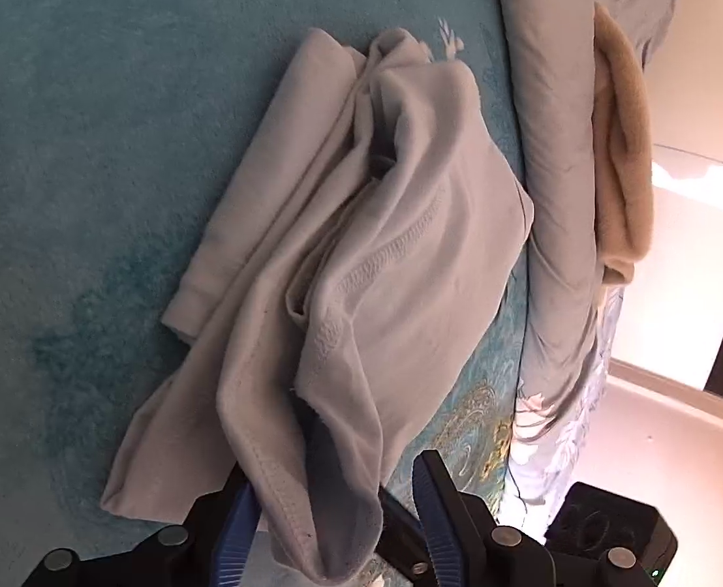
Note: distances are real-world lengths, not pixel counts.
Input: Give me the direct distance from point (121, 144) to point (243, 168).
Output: roughly 4.5cm
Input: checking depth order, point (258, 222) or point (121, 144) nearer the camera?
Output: point (121, 144)
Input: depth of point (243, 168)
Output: roughly 13.4cm
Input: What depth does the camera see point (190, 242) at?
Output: roughly 12.9cm
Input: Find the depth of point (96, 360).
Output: roughly 10.7cm
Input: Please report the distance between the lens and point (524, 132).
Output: roughly 36.3cm
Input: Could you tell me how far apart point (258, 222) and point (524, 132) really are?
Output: roughly 33.5cm
